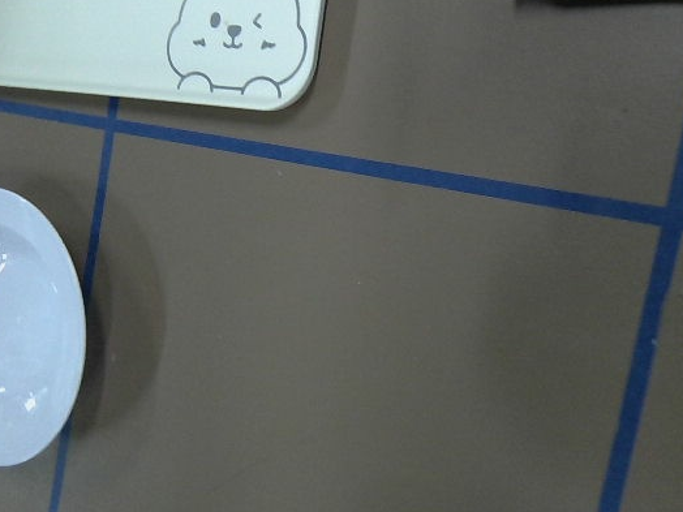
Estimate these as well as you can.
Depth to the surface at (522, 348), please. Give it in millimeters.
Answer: 332 millimeters
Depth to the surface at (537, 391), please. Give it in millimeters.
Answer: 328 millimeters
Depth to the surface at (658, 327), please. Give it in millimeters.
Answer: 302 millimeters
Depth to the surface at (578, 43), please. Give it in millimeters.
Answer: 317 millimeters
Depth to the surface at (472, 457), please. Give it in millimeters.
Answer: 344 millimeters
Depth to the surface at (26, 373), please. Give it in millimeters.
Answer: 495 millimeters
